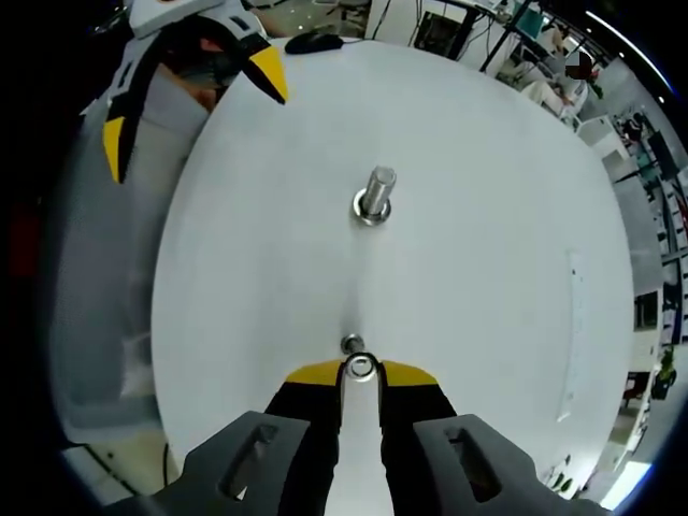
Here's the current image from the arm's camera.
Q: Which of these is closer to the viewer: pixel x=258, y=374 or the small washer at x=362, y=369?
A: The small washer at x=362, y=369
